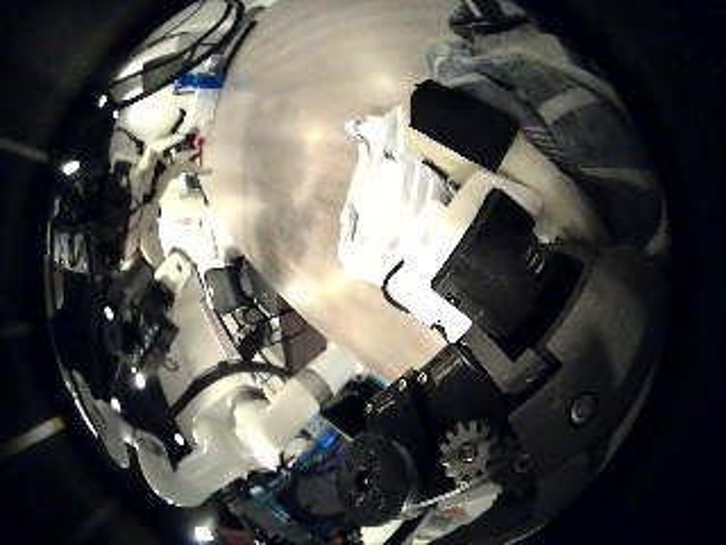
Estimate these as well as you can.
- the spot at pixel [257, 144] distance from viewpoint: 26.8cm
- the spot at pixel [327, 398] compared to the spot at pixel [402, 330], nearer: the spot at pixel [402, 330]
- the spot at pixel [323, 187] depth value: 20.4cm
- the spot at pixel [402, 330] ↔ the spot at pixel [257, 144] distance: 42.4cm
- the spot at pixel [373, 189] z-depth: 15.3cm
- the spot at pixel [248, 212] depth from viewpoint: 36.2cm
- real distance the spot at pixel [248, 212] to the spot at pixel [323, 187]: 27.3cm
